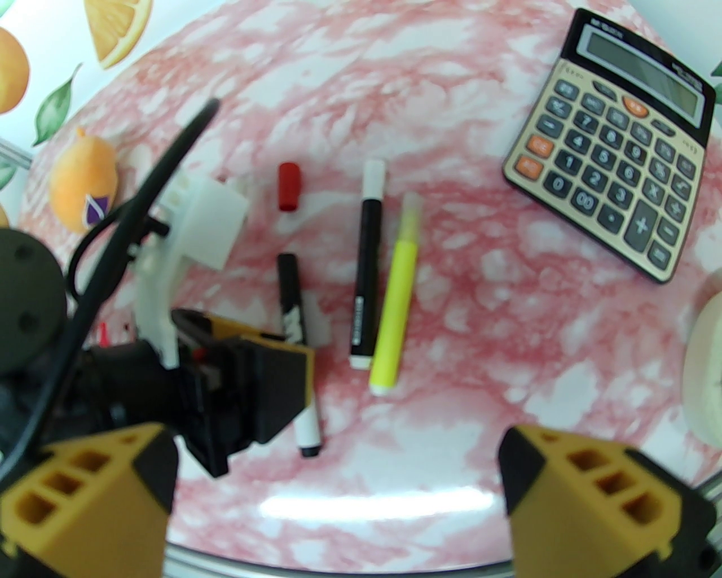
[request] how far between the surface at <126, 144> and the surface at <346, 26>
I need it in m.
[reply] Roughly 0.320 metres.
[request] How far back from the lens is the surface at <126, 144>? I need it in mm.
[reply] The camera is 424 millimetres from the surface at <126, 144>.
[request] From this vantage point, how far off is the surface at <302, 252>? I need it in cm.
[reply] Somewhere near 28.1 centimetres.
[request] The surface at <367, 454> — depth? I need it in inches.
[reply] Estimated at 9.0 inches.
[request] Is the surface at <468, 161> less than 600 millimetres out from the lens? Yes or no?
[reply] Yes.
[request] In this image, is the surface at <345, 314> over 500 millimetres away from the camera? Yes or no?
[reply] No.
